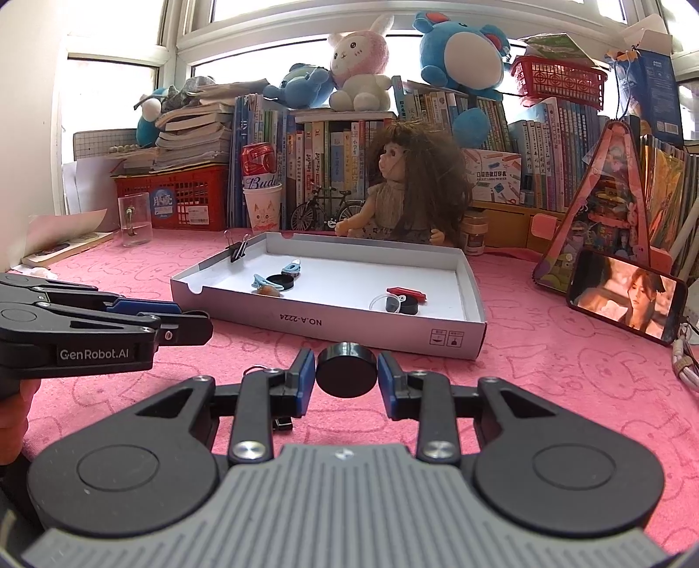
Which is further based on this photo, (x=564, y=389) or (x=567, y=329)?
(x=567, y=329)

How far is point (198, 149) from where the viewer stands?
630 millimetres

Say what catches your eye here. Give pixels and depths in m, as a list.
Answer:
- shallow white box (332, 326): 0.268 m
- solid black disc (346, 376): 0.138 m

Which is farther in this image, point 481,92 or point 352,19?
point 352,19

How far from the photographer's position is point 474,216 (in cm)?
52.3

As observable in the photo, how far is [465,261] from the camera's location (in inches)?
15.61

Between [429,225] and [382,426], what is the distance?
366 millimetres

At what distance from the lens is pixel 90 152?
2.067 ft

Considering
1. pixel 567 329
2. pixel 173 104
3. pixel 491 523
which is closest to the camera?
pixel 491 523

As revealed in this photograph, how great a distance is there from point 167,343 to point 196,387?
0.330 ft

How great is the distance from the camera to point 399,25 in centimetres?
62.0

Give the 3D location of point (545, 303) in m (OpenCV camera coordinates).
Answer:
(0.254, 0.032, 0.358)

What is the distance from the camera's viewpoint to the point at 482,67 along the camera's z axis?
533 mm

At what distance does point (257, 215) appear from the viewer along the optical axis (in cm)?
61.3

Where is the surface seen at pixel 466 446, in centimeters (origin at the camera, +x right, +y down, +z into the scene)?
(7.2, 9.9, 16.4)

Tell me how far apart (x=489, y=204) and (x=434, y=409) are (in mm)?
562

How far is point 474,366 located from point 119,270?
51.1 cm

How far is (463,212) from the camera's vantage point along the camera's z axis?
0.499 metres
